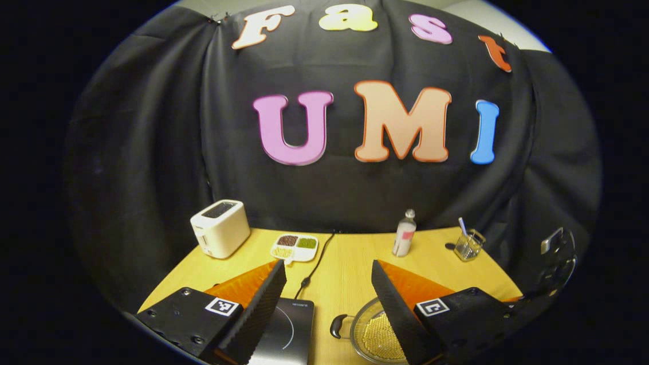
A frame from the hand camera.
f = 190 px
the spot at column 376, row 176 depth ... 648mm.
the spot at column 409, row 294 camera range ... 80mm.
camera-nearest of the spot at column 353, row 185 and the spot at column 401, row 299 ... The spot at column 401, row 299.
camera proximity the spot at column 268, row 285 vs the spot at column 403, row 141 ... The spot at column 268, row 285.
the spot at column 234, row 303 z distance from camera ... 65mm.
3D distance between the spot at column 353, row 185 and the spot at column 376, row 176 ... 90mm.
